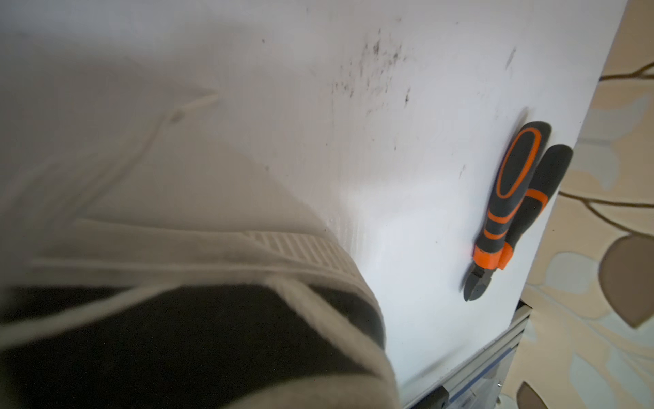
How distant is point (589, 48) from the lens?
22.8 centimetres

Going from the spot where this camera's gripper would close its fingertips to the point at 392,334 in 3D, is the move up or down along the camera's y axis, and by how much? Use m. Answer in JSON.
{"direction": "down", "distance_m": 0.055}

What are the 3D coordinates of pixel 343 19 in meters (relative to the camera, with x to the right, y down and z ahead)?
(0.006, -0.074, 0.100)

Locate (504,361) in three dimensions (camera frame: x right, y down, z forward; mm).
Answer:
(302, 260, 398)

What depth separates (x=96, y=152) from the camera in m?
0.07

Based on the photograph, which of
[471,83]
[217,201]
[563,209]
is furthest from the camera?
[563,209]

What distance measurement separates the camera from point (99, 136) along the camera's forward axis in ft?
0.24

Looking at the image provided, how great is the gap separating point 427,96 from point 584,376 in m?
0.46

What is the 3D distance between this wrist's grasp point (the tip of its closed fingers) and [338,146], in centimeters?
8.0

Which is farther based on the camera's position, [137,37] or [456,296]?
[456,296]

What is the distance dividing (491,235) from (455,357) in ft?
0.58

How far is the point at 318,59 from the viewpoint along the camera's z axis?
100mm

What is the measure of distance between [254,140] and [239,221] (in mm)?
34

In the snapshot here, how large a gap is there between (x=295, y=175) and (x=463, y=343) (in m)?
0.31

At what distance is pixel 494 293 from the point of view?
0.948ft

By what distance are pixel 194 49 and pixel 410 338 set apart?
9.64 inches

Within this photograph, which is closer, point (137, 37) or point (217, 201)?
point (137, 37)

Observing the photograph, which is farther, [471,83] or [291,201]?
[471,83]

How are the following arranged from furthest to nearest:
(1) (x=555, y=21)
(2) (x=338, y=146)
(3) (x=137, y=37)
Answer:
(1) (x=555, y=21) → (2) (x=338, y=146) → (3) (x=137, y=37)

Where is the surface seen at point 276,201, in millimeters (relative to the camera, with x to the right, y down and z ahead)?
(-25, 0, 108)

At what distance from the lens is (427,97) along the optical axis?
138 millimetres

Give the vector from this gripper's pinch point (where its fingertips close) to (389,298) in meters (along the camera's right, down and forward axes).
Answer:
(0.044, 0.019, 0.081)

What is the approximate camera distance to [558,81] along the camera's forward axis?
0.701 feet

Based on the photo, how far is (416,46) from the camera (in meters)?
0.12

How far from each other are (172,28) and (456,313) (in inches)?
12.01

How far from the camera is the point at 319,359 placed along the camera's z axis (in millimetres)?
70

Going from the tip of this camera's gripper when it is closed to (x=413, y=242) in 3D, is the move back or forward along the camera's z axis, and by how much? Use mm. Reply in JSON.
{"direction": "forward", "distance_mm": 76}
